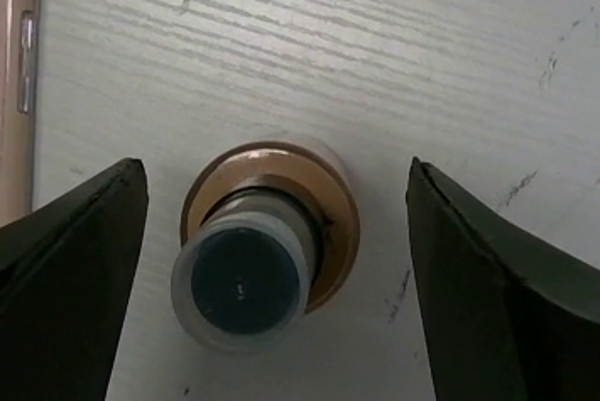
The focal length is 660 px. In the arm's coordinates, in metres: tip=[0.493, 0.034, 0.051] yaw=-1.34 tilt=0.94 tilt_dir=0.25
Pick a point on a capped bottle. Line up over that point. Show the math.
Capped bottle: at (267, 247)
Where the gripper would land: (275, 178)
Offset right in the image ≈ 0.004 m
Offset up in the image ≈ -0.006 m
Image right, in the arm's axes = (cos(yaw), sin(yaw)) = (cos(-1.34), sin(-1.34)) = (0.229, -0.973)
Image up, in the arm's axes = (-sin(yaw), cos(yaw)) = (0.973, 0.229)
Move = offset right * image right + offset up * image up = 0.004 * (0.229, -0.973) + (-0.006) * (0.973, 0.229) = (-0.005, -0.005) m
Target = tip + move = (0.493, 0.034) + (-0.005, -0.005) = (0.488, 0.029) m
Length of the move = sqrt((-0.005)^2 + (-0.005)^2) = 0.007 m
Lined up before moving (within 0.02 m)? 0.007 < 0.02, so yes
